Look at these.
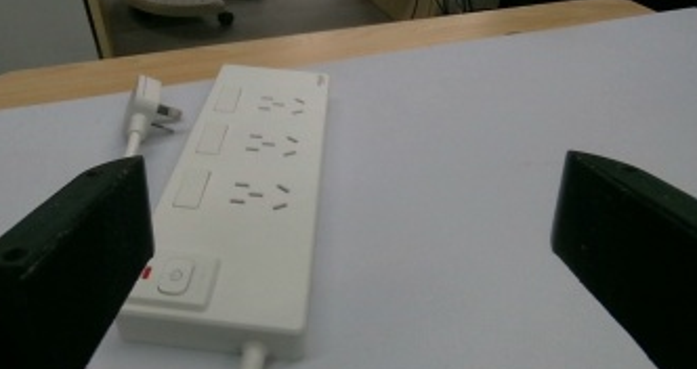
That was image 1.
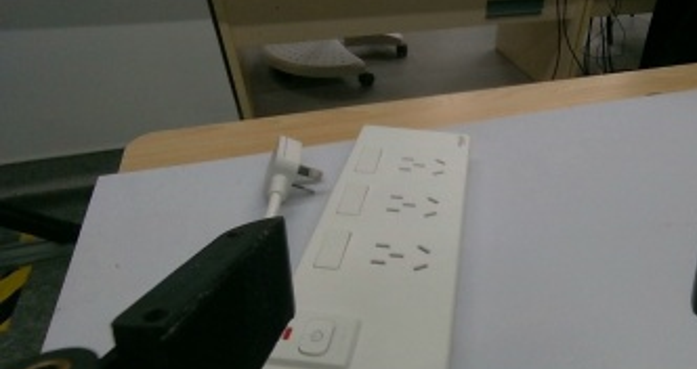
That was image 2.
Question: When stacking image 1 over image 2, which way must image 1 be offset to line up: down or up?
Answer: down

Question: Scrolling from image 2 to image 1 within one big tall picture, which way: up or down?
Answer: down

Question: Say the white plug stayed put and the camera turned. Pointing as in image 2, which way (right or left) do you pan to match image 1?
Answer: right

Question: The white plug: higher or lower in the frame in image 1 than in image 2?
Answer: higher

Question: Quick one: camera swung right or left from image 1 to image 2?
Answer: left

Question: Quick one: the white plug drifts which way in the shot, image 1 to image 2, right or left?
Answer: right

